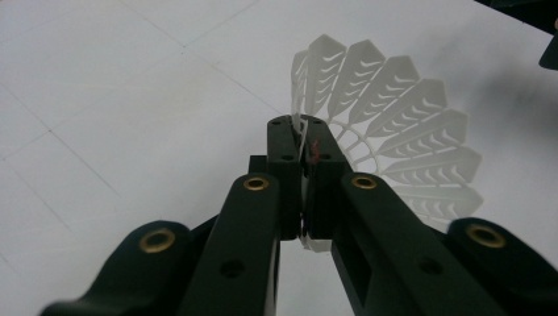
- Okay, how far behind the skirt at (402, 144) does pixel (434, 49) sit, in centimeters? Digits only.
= 13.2
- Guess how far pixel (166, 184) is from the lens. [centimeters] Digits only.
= 18.4
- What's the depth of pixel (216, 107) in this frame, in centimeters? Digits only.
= 21.9
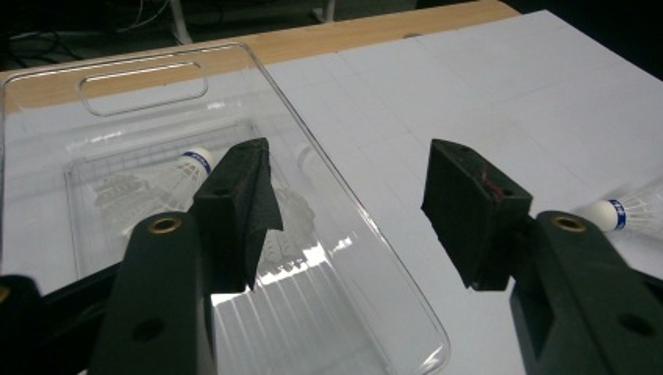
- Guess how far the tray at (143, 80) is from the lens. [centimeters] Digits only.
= 33.8
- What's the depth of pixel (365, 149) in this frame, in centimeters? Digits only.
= 31.4
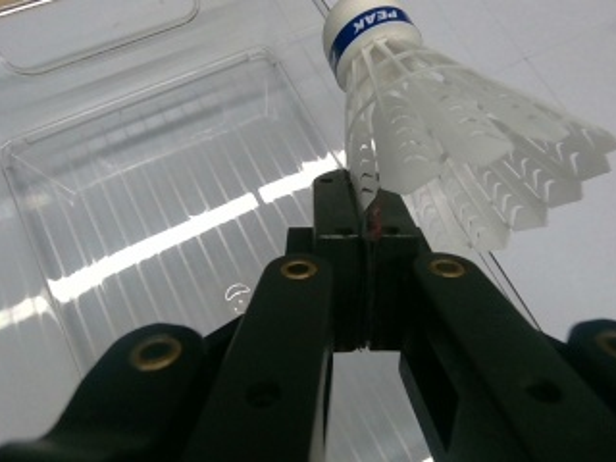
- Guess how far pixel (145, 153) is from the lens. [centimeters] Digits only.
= 22.0
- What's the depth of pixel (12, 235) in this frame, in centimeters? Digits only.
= 20.5
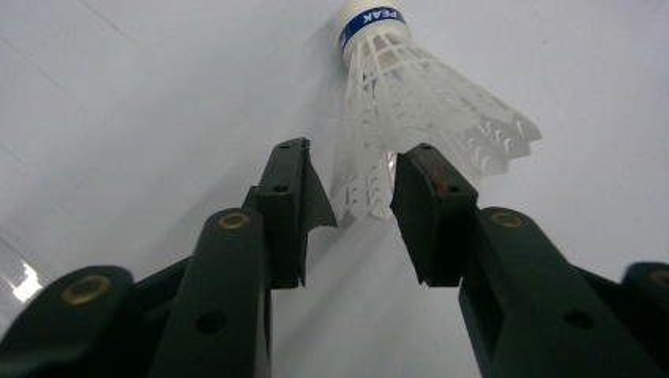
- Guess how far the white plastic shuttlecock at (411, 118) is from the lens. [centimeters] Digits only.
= 8.3
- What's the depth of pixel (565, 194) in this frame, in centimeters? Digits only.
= 14.3
